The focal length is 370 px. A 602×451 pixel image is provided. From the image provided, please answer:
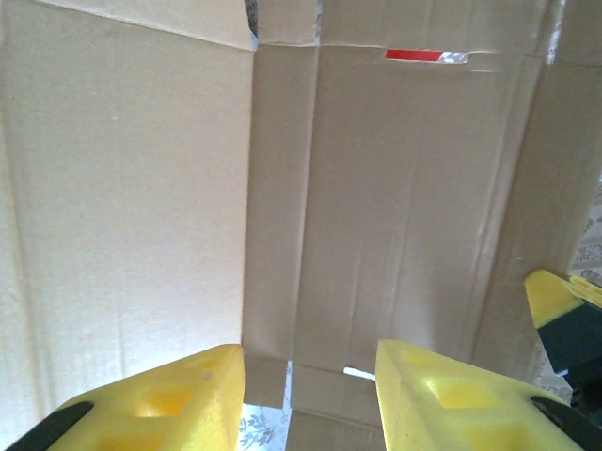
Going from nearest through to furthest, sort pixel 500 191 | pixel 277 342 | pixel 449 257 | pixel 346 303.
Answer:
pixel 500 191 < pixel 449 257 < pixel 346 303 < pixel 277 342

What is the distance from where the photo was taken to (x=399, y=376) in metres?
0.071

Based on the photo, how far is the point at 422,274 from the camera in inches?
11.85

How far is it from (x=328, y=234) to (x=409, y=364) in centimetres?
23.8

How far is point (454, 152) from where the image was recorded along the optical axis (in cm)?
27.4

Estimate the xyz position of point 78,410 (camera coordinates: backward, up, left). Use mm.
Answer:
(-62, -32, 39)

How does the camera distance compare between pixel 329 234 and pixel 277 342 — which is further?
pixel 277 342

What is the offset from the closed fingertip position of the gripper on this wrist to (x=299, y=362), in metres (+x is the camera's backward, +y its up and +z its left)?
(-0.257, -0.096, 0.006)

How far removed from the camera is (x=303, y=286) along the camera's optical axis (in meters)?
0.330

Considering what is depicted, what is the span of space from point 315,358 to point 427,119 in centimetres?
23.1

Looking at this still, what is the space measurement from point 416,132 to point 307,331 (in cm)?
19.8

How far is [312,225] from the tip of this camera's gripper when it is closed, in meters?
0.224

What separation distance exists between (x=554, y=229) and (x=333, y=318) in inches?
7.32

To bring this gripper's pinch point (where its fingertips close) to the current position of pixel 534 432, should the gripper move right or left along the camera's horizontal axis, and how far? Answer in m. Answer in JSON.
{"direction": "right", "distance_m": 0.033}

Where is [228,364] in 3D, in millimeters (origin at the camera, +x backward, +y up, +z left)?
(-79, -30, 16)

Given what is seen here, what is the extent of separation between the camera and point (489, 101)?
258 mm

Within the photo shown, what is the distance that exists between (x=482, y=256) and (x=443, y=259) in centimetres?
2.9

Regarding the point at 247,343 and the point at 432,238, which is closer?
the point at 432,238

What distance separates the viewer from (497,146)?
0.867 ft

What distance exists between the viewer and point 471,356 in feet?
0.994

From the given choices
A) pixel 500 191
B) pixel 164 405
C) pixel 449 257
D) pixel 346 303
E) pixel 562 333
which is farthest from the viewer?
pixel 346 303

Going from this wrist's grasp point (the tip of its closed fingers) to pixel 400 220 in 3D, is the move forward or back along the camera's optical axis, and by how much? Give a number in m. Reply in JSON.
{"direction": "forward", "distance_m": 0.204}

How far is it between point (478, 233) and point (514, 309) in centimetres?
6.6

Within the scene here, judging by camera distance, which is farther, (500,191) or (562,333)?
(500,191)

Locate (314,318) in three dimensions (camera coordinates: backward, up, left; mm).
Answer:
(-335, -85, -10)

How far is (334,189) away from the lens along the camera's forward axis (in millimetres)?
302

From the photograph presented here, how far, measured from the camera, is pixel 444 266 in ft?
0.967
